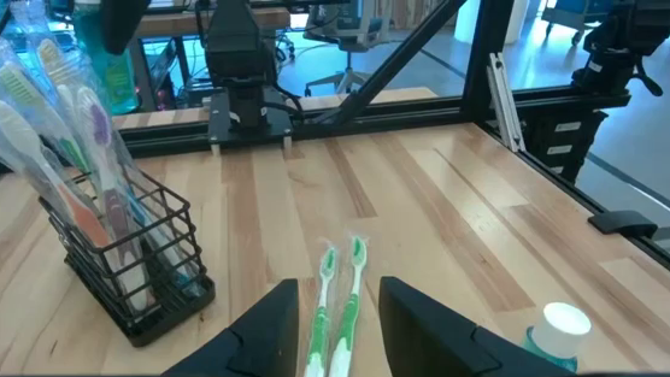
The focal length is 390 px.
Q1. If a detector's box slid from the small teal bottle at (83,23) onto the green-and-white toothbrush at (344,351) by mistake, did it slide right or left?
A1. Right.

Q2. Because of the small teal bottle at (83,23), which side of the frame is the risky lane, right or left?
A2. Left.

Q3. If the image is covered over from the top downward, is the green-and-white toothbrush at (344,351) hidden before the small teal bottle at (83,23)?
A3. No.

